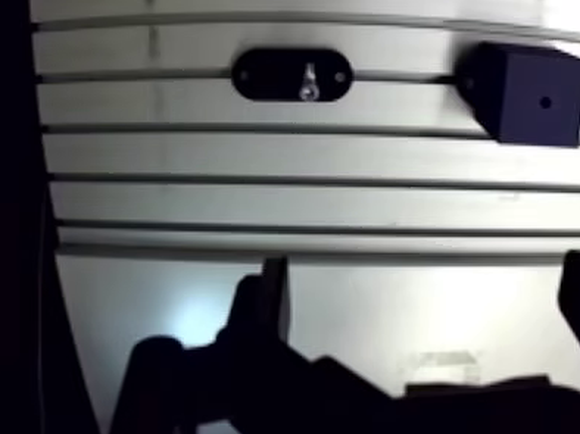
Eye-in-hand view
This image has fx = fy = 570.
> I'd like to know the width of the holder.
About 0.046 m, judging by the image.
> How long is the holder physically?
Best guess, 0.107 m.
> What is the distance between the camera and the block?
Somewhere near 0.425 m.
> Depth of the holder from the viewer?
I'd estimate 0.471 m.
